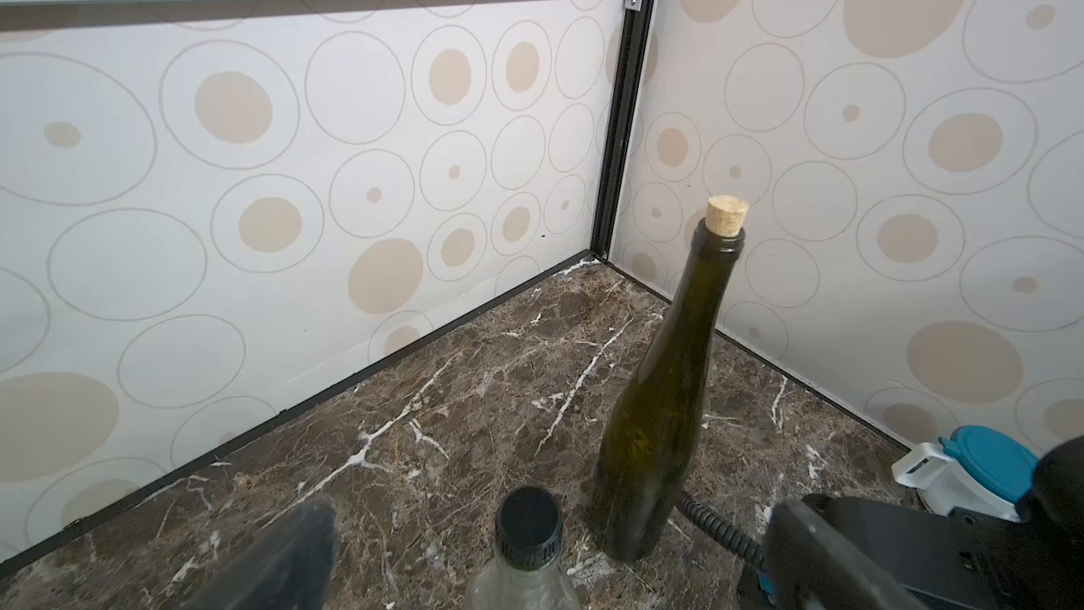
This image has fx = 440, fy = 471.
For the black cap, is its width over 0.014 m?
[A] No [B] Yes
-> B
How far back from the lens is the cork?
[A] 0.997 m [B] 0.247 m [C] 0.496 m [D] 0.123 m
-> B
